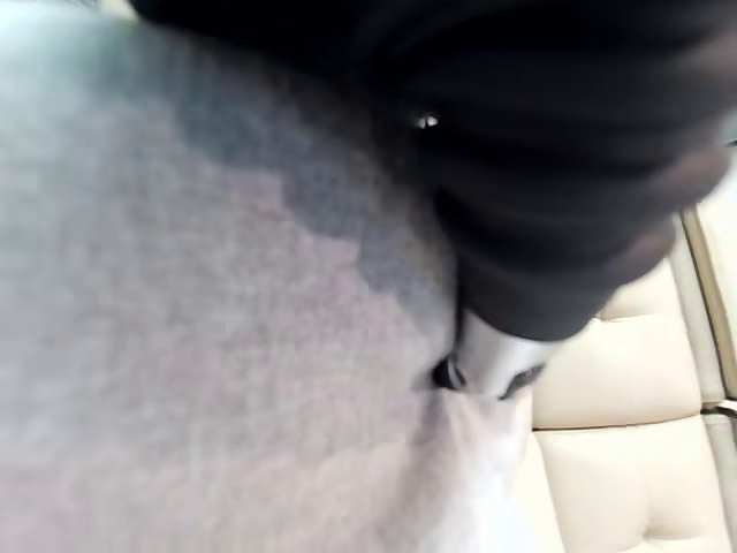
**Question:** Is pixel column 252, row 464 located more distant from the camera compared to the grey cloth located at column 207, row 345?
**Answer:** yes

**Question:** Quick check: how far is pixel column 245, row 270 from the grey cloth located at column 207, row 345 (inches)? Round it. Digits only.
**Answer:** 1

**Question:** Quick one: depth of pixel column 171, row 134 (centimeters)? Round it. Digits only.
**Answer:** 8

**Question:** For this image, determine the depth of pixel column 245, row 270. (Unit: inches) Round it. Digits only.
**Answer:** 3

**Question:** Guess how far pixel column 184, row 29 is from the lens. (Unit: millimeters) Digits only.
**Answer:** 62

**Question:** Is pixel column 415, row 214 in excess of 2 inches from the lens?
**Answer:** yes

